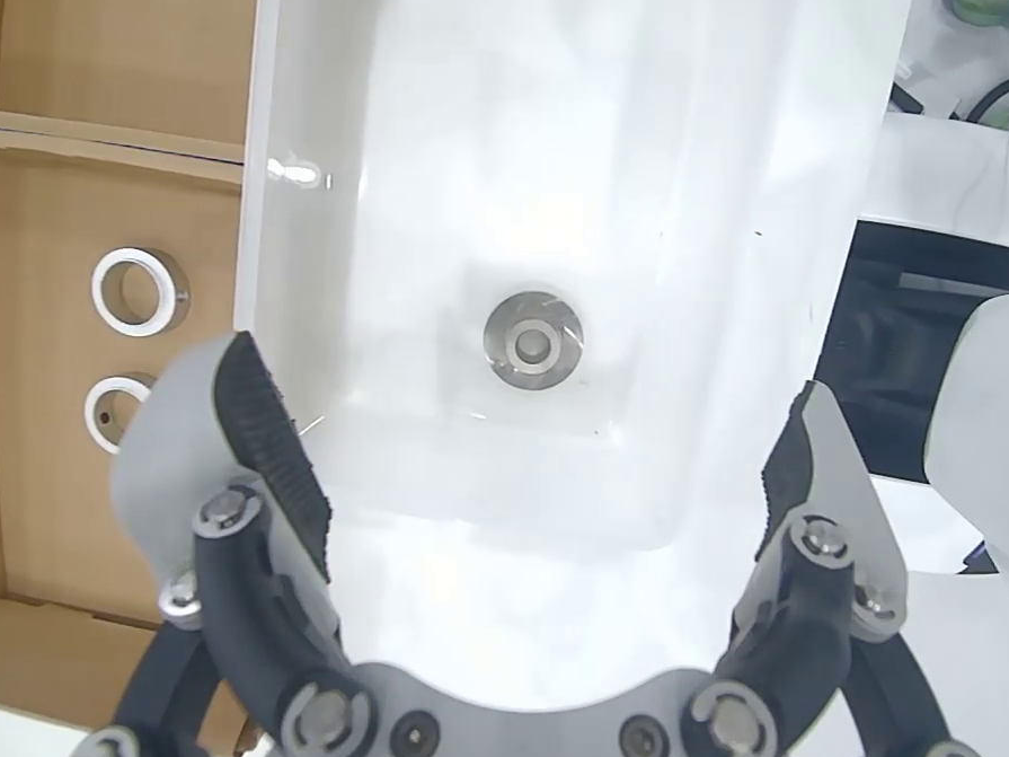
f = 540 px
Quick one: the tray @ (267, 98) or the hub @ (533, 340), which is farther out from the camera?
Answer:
The hub is more distant.
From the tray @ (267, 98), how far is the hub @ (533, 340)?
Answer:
My estimate is 0.164 m.
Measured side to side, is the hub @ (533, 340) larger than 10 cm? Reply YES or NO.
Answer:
NO
